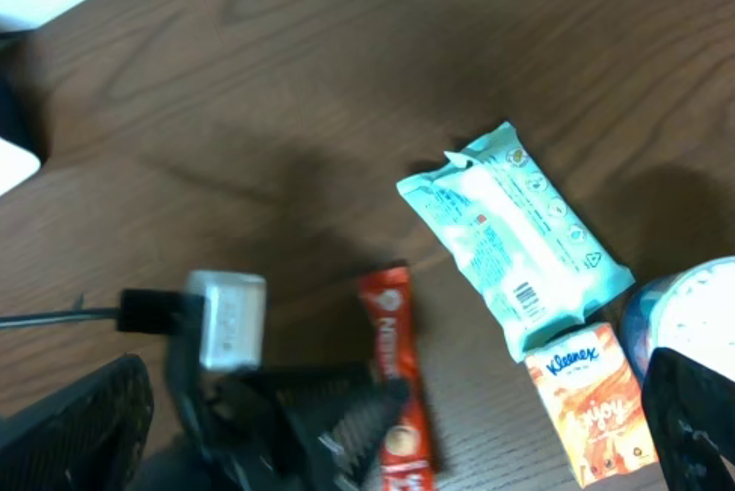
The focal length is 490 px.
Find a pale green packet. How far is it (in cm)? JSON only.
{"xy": [541, 271], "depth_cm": 29.2}
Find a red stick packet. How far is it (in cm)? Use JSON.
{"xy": [384, 293], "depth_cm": 33.0}
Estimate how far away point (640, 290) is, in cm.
28.7
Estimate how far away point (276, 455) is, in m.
0.204
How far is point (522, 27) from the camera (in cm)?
34.5
